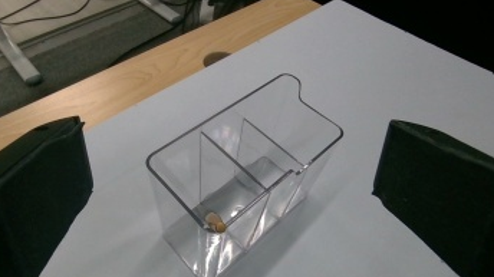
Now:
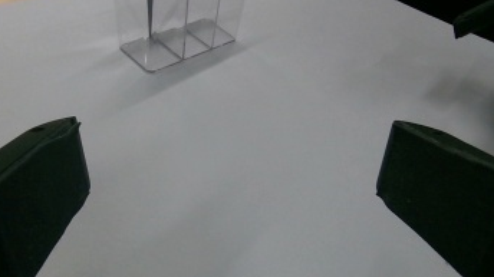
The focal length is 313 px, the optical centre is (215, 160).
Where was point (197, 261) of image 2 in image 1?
out of view
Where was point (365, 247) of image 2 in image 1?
out of view
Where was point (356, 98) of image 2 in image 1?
out of view
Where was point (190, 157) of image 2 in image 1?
out of view
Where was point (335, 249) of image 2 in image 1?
out of view
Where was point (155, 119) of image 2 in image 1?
out of view
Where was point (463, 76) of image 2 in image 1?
out of view
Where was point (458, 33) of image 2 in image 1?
out of view
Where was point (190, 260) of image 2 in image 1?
out of view
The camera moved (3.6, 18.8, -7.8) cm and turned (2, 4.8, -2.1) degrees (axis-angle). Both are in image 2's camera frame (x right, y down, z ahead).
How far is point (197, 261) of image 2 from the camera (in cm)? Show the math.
Match in image 1: out of view, so can't triangulate
Depth ≈ 19.8 cm
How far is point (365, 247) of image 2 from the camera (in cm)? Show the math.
Match in image 1: out of view, so can't triangulate
Depth ≈ 22.1 cm
